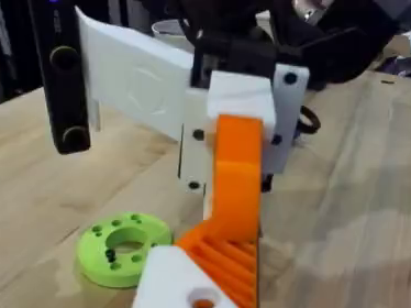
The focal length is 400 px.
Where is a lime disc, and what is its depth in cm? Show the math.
Location: (124, 248)
Endpoints: (90, 281), (146, 214)
Size in pixels = sqrt((146 - 90)^2 + (281 - 214)^2) = 87 px
Real size ≈ 8.6 cm
Distance from the camera = focal length * real size / size in pixels = 400 * 8.6 / 87 = 39.5 cm
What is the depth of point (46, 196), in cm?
46.3
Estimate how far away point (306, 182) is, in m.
0.52
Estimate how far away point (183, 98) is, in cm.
25.5
